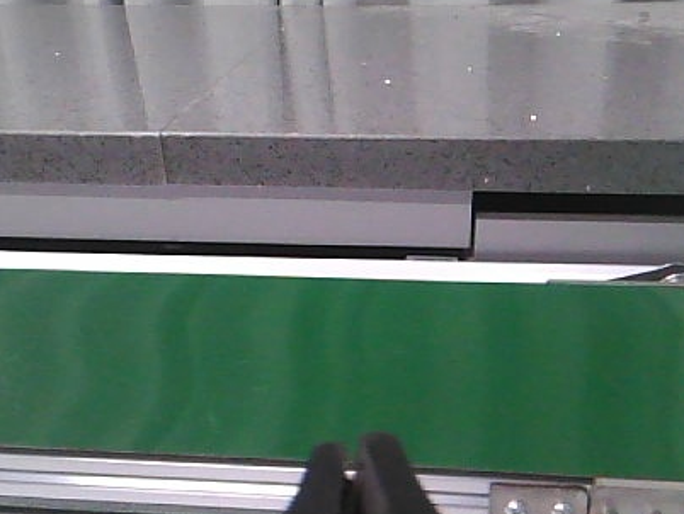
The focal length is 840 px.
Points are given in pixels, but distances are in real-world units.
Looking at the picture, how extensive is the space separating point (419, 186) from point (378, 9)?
1.959ft

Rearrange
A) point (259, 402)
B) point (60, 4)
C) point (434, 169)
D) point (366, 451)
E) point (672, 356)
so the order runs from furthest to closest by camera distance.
1. point (60, 4)
2. point (434, 169)
3. point (672, 356)
4. point (259, 402)
5. point (366, 451)

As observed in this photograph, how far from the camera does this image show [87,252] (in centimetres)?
64.9

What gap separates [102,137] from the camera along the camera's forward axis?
23.36 inches

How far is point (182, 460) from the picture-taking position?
0.994 ft

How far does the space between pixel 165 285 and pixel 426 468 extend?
19.0 cm

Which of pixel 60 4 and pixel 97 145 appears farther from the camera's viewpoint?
pixel 60 4

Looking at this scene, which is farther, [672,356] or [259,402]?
[672,356]

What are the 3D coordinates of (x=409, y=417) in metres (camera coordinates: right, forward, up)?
(0.026, 0.321, -0.062)

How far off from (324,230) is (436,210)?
84 mm

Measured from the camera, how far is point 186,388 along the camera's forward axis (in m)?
0.343

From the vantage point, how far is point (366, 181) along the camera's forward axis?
584mm

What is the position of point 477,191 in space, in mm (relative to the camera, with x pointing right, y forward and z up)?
(96, 596, 47)

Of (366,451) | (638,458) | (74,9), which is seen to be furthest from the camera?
(74,9)

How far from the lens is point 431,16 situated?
41.09 inches

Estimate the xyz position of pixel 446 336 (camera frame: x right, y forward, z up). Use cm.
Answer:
(4.7, 37.6, -3.6)

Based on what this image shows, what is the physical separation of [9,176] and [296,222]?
211mm

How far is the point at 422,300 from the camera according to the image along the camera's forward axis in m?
0.407

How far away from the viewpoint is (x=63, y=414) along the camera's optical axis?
0.329 m

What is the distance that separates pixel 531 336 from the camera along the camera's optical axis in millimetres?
374

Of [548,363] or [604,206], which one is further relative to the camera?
[604,206]

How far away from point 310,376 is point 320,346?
2.5 centimetres

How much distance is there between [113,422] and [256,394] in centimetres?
5.6
